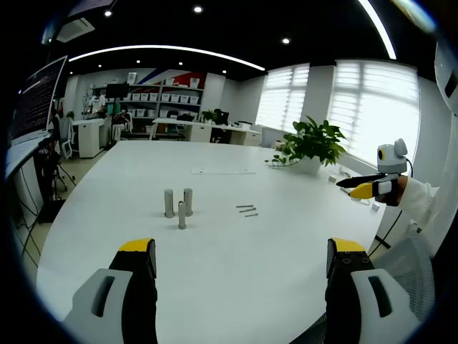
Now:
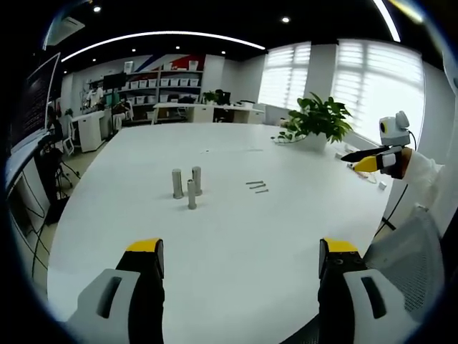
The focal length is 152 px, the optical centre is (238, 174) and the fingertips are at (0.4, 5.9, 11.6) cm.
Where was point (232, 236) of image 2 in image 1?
[220, 257]
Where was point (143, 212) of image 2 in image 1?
[134, 227]
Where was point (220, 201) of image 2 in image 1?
[209, 223]
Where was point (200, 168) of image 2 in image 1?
[191, 190]
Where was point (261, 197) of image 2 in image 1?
[251, 220]
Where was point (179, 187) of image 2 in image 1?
[171, 207]
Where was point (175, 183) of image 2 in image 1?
[167, 202]
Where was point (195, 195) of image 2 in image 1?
[185, 216]
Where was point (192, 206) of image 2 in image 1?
[182, 226]
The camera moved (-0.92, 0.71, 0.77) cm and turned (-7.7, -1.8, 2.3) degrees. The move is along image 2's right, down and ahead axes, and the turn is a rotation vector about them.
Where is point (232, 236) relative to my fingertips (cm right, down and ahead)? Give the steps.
Match in image 1: (220, 257)
Lens distortion: too large to triangulate
Estimated depth ≈ 25.3 cm
Right of the camera ≈ -1.1 cm
Down from the camera ≈ 10.9 cm
Offset = (right, down, depth) − fingertips = (-1.1, 10.9, 25.3) − (0.4, 5.9, 11.6) = (-1.5, 5.0, 13.7) cm
Between the fingers? no
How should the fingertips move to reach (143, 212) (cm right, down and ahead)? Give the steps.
Match in image 1: (134, 227)
Lens distortion: too large to triangulate
Estimated depth ≈ 25.6 cm
Right of the camera ≈ -19.3 cm
Down from the camera ≈ 7.6 cm
Offset = (right, down, depth) − fingertips = (-19.3, 7.6, 25.6) − (0.4, 5.9, 11.6) = (-19.7, 1.7, 14.0) cm
Between the fingers? no
